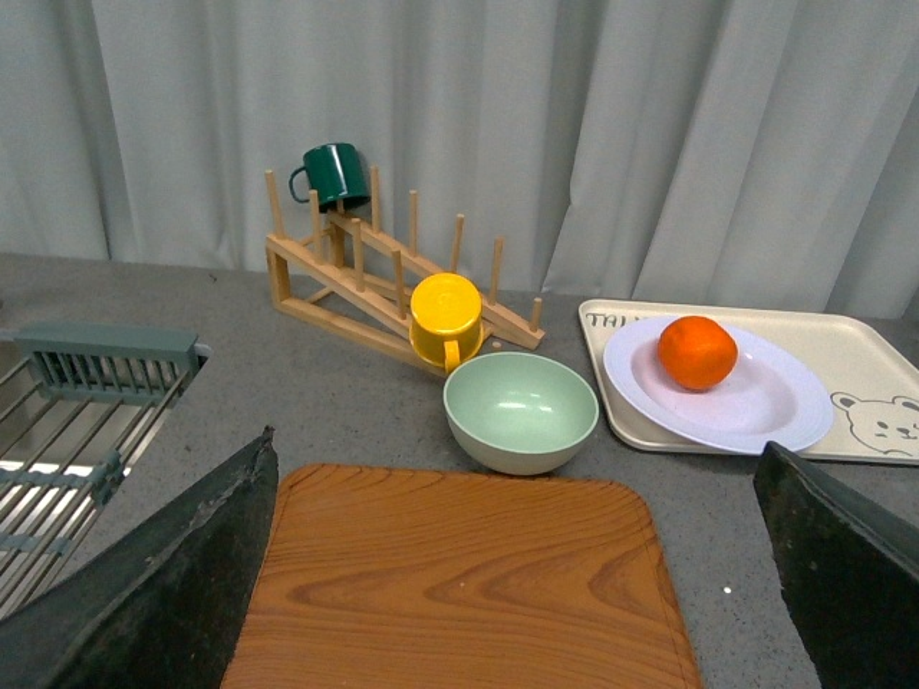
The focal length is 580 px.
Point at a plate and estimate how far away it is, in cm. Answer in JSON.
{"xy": [761, 416], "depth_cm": 59.3}
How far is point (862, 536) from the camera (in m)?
0.075
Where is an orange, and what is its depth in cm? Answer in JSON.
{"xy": [698, 352], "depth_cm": 57.9}
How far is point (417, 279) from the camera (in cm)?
74.1
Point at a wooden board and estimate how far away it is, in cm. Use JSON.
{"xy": [460, 589], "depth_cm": 39.9}
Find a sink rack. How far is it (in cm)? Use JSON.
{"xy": [72, 416], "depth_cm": 62.6}
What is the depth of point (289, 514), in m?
0.443
